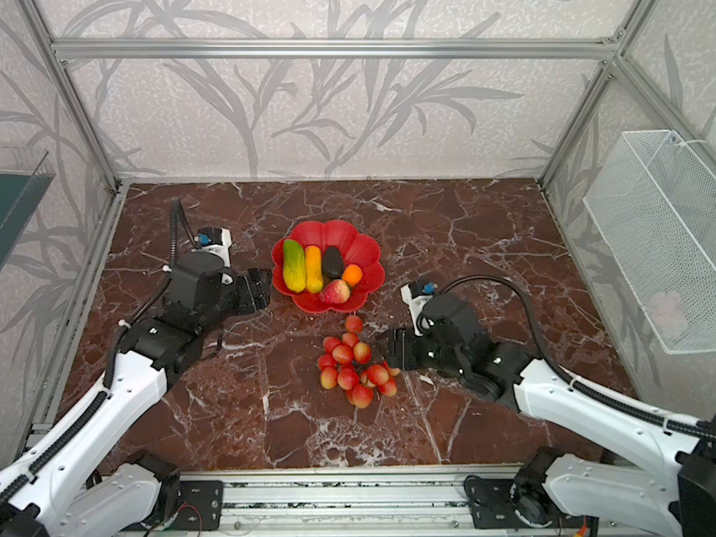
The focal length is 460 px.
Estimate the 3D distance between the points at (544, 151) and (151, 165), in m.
1.057
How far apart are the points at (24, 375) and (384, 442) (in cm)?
71.5
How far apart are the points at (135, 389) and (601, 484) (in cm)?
57.8
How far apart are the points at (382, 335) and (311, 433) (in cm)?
22.7
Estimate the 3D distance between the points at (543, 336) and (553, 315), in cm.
6.0
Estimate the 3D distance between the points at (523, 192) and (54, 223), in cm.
116.4
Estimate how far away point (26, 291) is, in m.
0.920
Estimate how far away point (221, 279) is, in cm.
63.2
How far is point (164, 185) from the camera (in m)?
1.237
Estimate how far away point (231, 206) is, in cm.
118.5
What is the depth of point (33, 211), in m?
0.748
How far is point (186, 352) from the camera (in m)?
0.568
